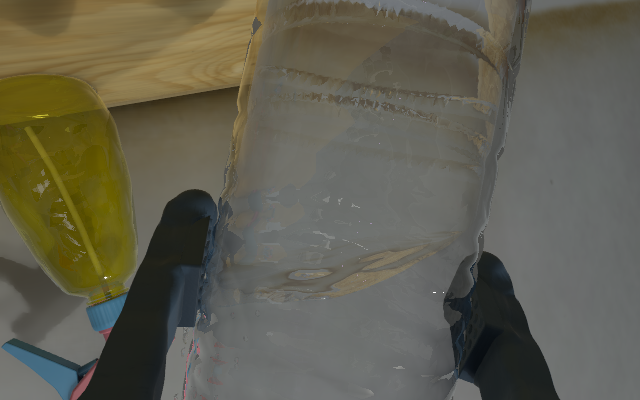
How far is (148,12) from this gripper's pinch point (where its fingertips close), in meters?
0.18

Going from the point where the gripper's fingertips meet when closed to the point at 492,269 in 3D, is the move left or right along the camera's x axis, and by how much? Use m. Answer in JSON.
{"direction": "right", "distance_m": 0.052}

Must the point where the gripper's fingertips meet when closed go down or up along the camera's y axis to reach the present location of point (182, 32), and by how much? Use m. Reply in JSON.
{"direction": "up", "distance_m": 0.131}

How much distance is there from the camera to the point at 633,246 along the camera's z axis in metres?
0.66

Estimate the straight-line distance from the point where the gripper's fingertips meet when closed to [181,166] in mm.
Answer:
254

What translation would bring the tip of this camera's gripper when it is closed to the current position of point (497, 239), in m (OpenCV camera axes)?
(0.246, 0.036, 0.376)

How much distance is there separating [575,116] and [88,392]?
0.77m

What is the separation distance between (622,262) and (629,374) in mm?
186

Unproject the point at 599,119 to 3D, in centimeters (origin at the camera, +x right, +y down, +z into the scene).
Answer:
(51.6, -14.9, 66.4)

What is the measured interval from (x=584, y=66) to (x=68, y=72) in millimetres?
799

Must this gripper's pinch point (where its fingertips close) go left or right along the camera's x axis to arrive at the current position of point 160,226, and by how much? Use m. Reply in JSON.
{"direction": "left", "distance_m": 0.054}

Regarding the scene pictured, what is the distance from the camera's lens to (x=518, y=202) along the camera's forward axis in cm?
54.0

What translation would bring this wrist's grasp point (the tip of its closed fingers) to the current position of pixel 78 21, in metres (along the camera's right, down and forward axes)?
(-0.137, -0.117, 0.061)

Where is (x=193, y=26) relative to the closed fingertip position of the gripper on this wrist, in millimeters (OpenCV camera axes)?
(-89, -134, 102)

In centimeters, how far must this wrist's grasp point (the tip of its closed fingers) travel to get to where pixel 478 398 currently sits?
44.6

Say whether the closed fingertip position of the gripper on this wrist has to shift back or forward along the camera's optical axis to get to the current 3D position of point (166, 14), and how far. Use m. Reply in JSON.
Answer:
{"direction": "forward", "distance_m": 0.080}

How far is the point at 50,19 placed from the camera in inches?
7.34

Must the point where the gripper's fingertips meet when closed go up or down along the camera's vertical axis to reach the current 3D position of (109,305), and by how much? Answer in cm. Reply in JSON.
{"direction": "down", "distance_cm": 5.1}

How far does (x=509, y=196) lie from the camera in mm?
533

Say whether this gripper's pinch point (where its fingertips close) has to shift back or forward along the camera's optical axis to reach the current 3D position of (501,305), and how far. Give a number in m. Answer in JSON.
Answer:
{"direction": "back", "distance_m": 0.026}
